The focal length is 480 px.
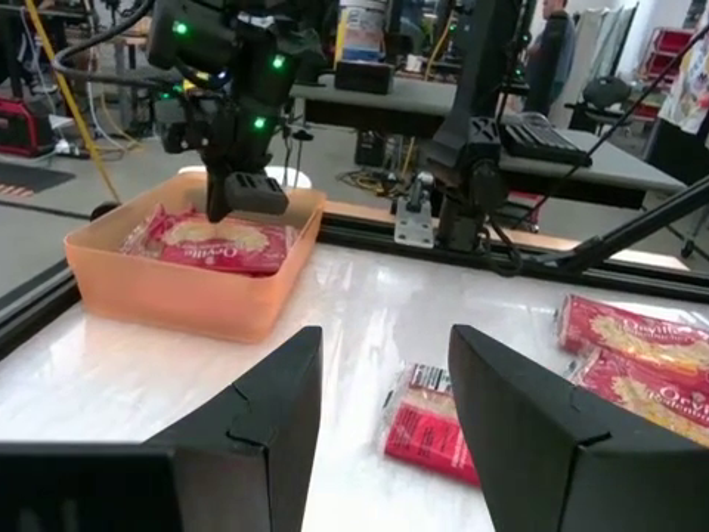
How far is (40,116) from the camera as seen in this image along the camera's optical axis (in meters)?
3.395

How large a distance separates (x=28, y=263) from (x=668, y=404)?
2.489 meters

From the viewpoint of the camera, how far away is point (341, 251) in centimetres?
60.1

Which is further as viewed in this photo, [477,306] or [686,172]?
[686,172]

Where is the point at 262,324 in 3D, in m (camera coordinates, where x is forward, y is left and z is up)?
(0.401, 0.078, -0.049)

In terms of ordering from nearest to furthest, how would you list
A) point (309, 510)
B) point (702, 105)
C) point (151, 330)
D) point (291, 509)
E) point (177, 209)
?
point (291, 509) < point (309, 510) < point (151, 330) < point (177, 209) < point (702, 105)

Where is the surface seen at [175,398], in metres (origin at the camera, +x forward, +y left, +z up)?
(0.341, 0.130, -0.096)

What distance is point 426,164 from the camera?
0.593m

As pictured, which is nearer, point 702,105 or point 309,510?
point 309,510

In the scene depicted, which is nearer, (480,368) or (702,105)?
(480,368)

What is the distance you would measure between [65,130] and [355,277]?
154.02 inches

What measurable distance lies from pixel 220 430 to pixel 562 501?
0.045 m

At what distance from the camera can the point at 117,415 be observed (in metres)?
0.318

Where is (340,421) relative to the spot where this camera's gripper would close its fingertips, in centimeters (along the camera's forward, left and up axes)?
(23.1, 1.8, -9.1)

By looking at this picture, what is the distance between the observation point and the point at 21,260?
7.061 feet

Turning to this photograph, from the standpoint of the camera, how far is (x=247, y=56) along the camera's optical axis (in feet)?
1.397

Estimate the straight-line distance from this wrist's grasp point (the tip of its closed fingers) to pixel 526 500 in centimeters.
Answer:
4.5

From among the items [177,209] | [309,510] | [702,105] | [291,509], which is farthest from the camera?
[702,105]

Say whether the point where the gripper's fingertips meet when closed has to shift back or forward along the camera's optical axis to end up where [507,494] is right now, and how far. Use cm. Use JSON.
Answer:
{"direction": "back", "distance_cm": 3.2}

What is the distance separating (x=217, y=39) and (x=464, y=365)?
39.5 centimetres

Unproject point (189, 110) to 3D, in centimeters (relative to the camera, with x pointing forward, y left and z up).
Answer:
(42.6, 14.8, 14.0)

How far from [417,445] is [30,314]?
324 mm

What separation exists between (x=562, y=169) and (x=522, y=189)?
8.3 centimetres

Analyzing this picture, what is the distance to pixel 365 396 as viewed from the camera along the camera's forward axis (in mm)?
369

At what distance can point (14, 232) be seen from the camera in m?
2.397

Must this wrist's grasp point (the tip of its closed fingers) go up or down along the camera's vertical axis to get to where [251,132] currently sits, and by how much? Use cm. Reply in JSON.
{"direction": "up", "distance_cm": 14.7}

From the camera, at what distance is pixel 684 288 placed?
1.992ft
